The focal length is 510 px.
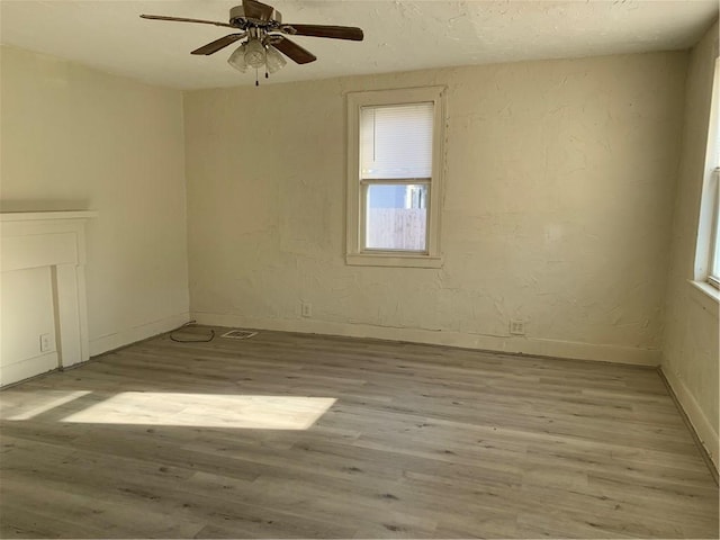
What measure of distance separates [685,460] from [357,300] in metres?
3.04

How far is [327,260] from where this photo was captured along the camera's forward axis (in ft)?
16.8

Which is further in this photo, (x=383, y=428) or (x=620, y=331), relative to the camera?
(x=620, y=331)

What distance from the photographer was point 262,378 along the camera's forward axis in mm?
3900

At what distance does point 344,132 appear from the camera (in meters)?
4.89

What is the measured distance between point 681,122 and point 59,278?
504 centimetres

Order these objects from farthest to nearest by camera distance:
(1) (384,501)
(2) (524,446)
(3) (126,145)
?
(3) (126,145)
(2) (524,446)
(1) (384,501)

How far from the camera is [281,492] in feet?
7.74

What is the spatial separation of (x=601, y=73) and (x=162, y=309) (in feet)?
15.3

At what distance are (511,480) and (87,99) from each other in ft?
14.3

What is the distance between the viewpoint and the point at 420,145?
184 inches

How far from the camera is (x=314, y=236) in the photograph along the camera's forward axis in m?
5.13

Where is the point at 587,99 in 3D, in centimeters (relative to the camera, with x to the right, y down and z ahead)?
(187, -140, 415)

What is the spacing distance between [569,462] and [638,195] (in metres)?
2.48

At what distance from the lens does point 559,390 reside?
3646 mm

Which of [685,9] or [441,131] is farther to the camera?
[441,131]

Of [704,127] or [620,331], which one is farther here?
[620,331]

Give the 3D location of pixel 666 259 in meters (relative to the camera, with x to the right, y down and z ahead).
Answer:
(2.48, -0.09, 4.09)

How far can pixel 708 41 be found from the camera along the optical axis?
11.0 feet

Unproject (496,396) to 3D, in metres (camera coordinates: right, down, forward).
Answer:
(0.96, 0.88, 3.54)

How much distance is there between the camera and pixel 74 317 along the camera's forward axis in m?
4.20

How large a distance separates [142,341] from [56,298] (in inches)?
41.4

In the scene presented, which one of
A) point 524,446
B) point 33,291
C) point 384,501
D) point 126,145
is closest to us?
point 384,501
